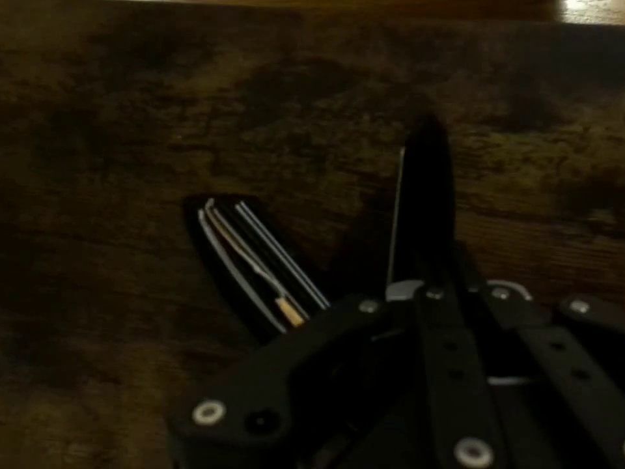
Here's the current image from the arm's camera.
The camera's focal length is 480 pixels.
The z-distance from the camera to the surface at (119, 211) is 27.6 centimeters.
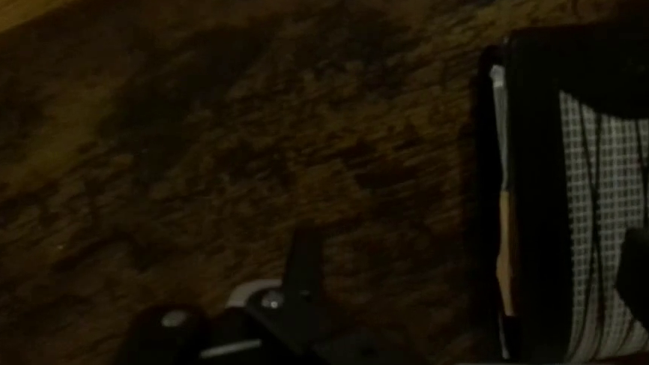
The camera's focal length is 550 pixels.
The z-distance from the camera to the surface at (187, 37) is 18.4 centimeters.
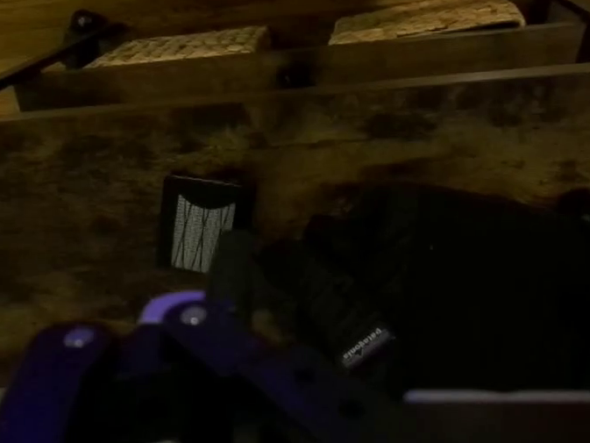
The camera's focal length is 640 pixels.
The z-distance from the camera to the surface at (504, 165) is 63.6 centimeters.
